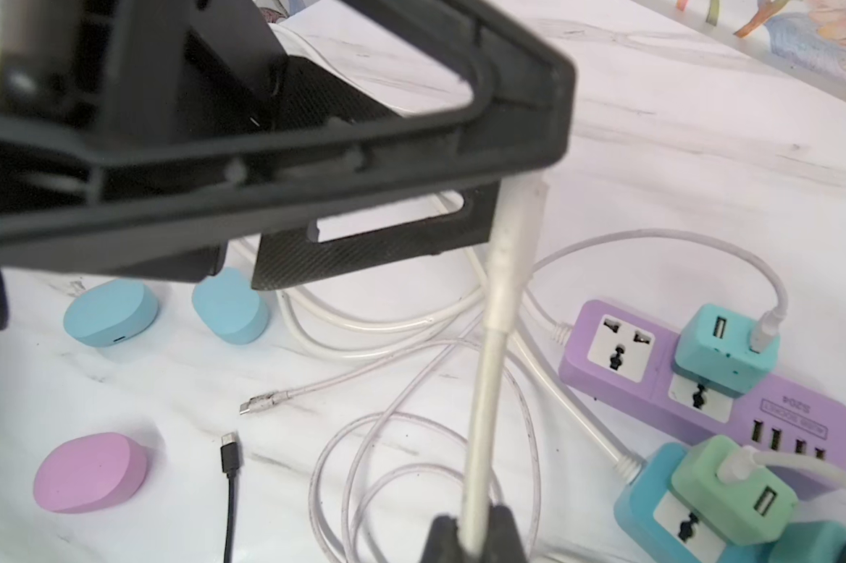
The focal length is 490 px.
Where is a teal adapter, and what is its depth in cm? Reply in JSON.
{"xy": [716, 358], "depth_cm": 25.8}
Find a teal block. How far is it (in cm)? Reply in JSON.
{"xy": [745, 509], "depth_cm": 21.6}
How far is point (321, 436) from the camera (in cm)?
31.9
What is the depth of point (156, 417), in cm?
33.6
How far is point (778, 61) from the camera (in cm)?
49.3
